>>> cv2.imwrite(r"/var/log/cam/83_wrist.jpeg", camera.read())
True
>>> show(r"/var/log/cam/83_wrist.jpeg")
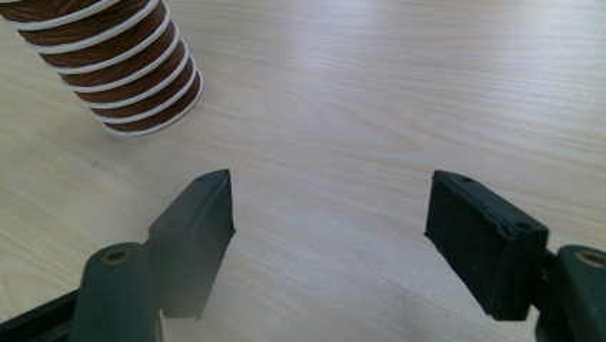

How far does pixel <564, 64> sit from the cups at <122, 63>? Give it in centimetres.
I'd say 29.0 centimeters.

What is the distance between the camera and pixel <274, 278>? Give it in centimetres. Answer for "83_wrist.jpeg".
Its depth is about 15.4 centimeters.

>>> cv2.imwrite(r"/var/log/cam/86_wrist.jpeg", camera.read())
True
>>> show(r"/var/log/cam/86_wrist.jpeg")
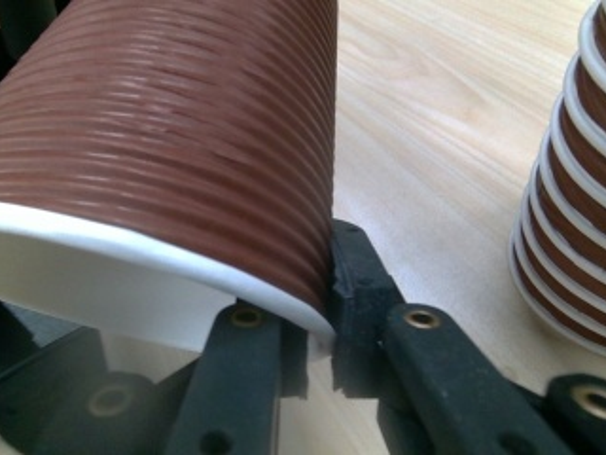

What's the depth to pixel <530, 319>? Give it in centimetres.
It's roughly 17.7 centimeters from the lens.

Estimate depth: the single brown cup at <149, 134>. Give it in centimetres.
I'd say 6.6 centimeters.

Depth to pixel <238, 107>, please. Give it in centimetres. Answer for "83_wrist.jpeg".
The depth is 23.5 centimeters.

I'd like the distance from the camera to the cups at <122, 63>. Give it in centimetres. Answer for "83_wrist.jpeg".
19.3 centimeters, roughly.

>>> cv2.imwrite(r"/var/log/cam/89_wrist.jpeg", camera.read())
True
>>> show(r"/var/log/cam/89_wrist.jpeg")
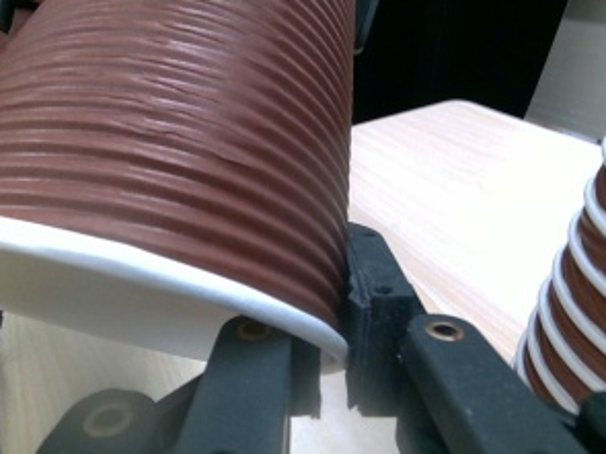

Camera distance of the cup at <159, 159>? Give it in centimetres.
That's 6.4 centimeters.

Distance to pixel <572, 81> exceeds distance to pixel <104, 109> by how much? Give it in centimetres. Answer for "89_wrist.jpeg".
Looks like 147.2 centimeters.

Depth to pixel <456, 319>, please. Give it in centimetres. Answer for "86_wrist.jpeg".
18.2 centimeters, roughly.

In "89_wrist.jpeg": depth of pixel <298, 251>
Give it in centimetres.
The camera is 7.6 centimeters from pixel <298, 251>.

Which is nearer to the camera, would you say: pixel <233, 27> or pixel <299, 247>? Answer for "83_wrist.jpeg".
Pixel <299, 247> is closer.

